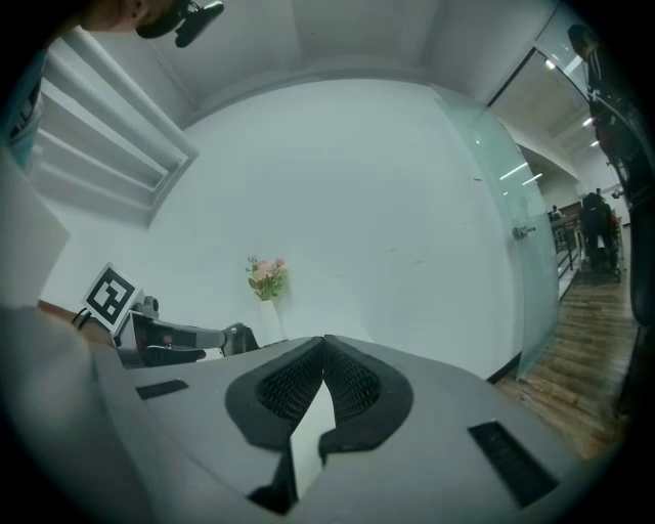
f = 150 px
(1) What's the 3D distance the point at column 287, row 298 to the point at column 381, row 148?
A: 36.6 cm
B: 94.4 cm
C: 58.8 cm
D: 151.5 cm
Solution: B: 94.4 cm
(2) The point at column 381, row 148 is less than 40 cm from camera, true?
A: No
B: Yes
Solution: A: No
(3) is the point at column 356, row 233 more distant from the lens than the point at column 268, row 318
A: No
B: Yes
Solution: B: Yes
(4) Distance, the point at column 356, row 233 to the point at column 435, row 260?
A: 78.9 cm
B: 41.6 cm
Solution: B: 41.6 cm
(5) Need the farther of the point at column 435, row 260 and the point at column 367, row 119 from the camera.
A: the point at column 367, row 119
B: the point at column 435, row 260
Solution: A: the point at column 367, row 119
